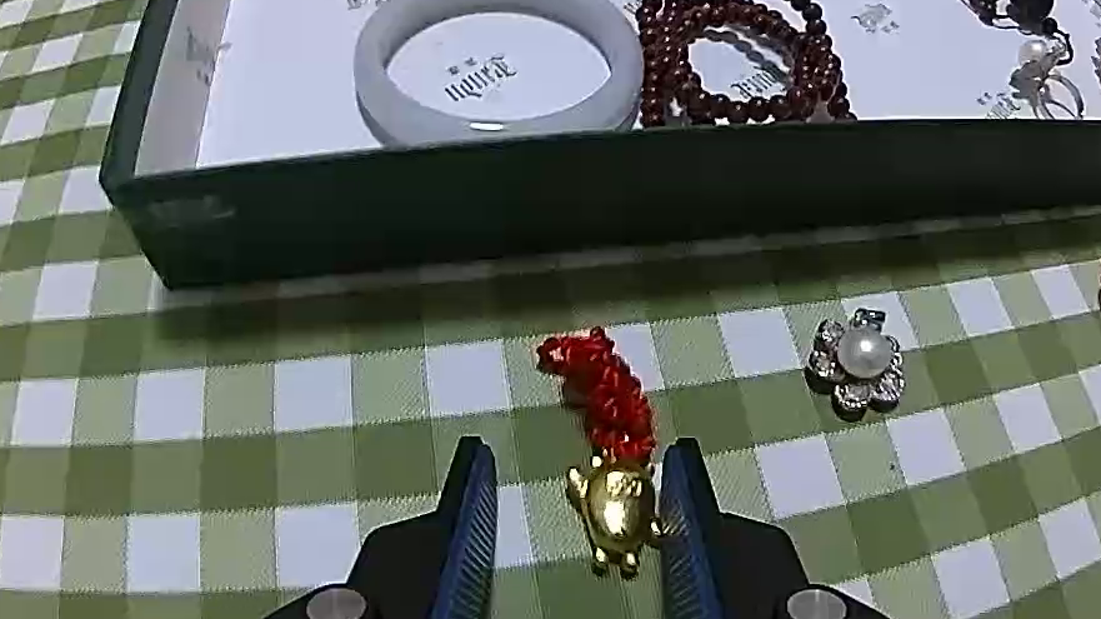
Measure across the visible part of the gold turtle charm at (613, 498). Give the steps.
Physical size ≈ 2.1 cm
Opposite edges: (598, 453), (638, 568)
Apparent size = sqrt((638 - 598)^2 + (568 - 453)^2) = 122 px
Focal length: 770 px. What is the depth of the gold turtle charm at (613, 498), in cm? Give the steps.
Distance = focal length * physical size / apparent size = 770 * 2.1 / 122 = 13.3 cm
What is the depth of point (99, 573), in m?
0.108
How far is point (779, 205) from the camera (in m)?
0.155
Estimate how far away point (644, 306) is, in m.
0.151
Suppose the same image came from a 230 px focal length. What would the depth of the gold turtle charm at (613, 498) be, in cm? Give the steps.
Distance = focal length * physical size / apparent size = 230 * 2.1 / 122 = 4.0 cm
